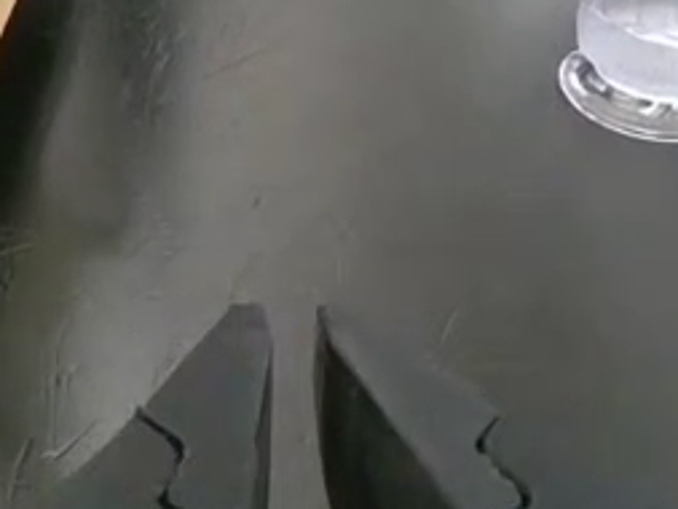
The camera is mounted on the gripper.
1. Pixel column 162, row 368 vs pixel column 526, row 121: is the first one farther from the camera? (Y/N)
N
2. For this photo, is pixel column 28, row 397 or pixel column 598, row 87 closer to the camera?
Pixel column 28, row 397
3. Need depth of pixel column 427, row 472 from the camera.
6.8 centimetres
